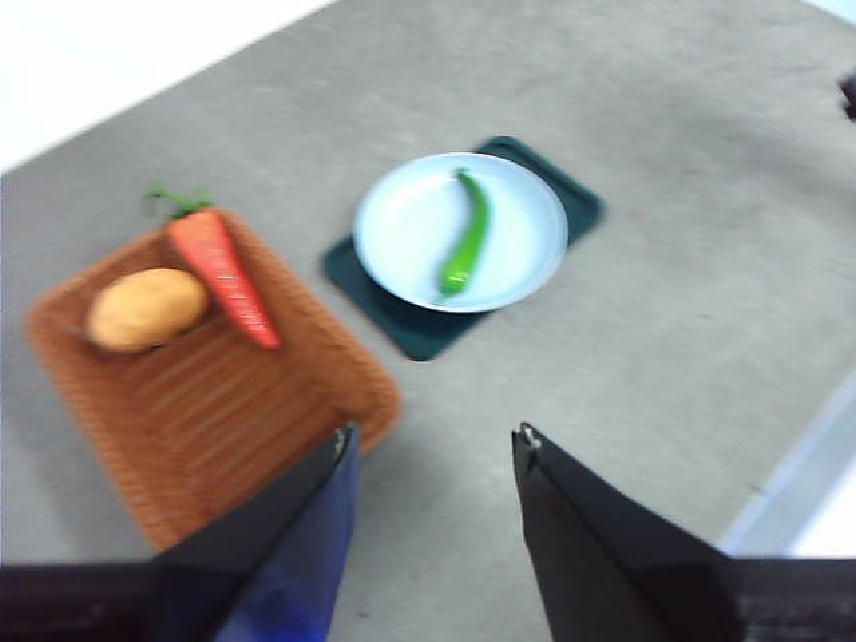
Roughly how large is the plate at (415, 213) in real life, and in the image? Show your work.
Physical size ≈ 21.3 cm
Edge pixels: (355, 232), (567, 232)
Apparent size = 567 − 355 = 212 px
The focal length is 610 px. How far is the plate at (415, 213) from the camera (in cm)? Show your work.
Distance = focal length × physical size / apparent size = 610 × 21.3 / 212 = 61.3 cm
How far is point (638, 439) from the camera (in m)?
0.508
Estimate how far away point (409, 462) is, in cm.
49.9
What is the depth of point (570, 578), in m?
0.071
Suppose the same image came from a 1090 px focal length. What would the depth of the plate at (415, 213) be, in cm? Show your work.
Distance = focal length × physical size / apparent size = 1090 × 21.3 / 212 = 109.5 cm
